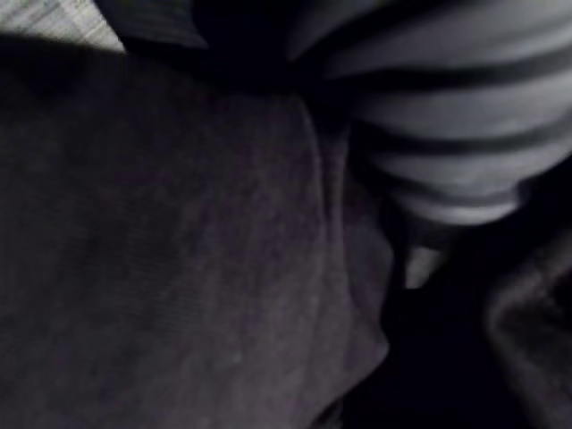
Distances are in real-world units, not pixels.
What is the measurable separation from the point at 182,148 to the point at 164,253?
0.017 m

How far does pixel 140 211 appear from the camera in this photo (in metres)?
0.038

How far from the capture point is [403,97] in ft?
0.217

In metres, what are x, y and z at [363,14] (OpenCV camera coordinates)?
(0.015, -0.044, 0.057)

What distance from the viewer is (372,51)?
0.060m

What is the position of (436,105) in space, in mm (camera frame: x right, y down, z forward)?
(34, -27, 64)

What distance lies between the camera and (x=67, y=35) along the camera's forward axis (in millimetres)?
458

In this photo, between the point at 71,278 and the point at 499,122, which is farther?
the point at 499,122

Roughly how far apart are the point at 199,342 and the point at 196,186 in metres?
0.035

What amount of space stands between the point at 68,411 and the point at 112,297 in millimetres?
25

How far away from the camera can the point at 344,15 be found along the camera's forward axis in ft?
0.196

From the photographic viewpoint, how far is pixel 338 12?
0.198 ft

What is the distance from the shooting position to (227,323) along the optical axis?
6.3 cm

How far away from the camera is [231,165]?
1.94 inches

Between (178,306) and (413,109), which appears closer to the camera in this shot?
(178,306)

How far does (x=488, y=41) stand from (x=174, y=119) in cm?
6.4

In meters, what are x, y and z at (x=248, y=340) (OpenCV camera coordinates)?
(-0.011, 0.030, 0.068)

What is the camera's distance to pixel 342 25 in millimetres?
60

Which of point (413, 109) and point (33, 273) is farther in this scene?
point (413, 109)
